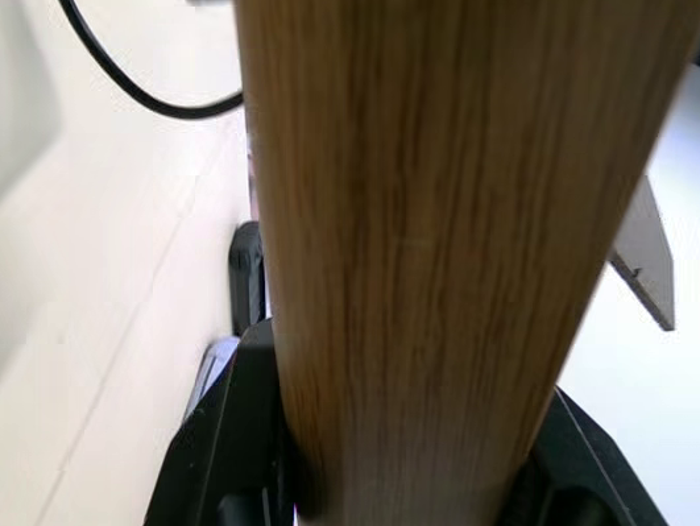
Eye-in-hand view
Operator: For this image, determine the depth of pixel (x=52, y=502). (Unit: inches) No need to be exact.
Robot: Roughly 9 inches
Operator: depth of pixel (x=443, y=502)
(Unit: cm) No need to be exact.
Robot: Roughly 6 centimetres
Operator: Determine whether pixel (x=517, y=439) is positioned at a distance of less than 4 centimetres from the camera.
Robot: No
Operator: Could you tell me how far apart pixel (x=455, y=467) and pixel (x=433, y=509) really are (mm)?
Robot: Roughly 9 millimetres
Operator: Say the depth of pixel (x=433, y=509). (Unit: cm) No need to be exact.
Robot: Roughly 7 centimetres
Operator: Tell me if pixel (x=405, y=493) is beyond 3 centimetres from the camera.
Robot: Yes
